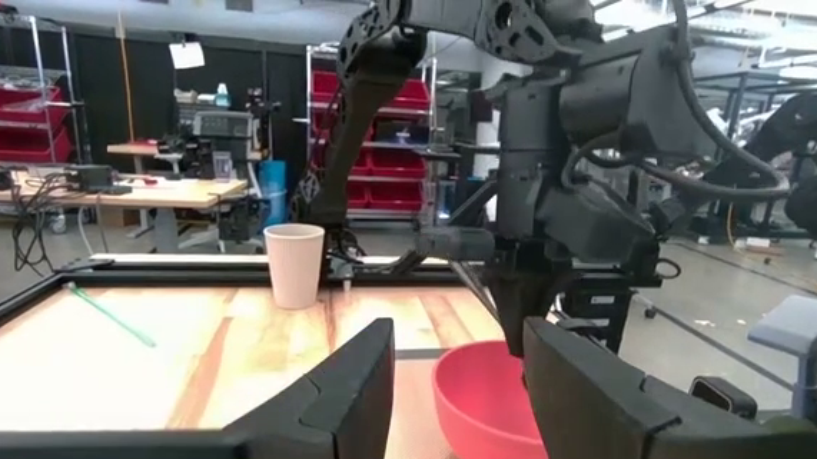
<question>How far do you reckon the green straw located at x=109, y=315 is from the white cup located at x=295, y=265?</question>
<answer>24.4 cm.</answer>
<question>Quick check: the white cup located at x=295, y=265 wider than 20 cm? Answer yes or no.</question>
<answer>No.</answer>
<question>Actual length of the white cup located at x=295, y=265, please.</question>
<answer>12.7 cm.</answer>
